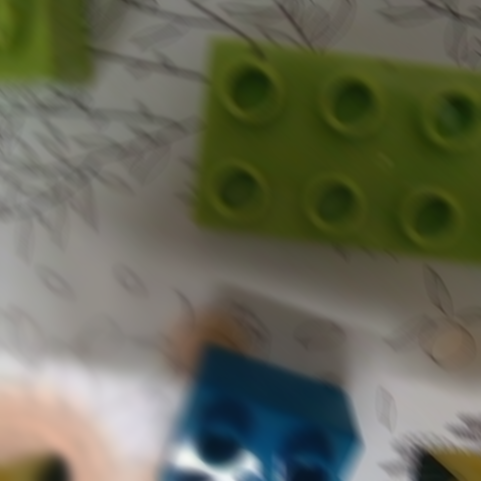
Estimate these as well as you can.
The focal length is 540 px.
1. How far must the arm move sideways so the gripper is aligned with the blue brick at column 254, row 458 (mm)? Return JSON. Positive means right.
{"right_mm": 2}
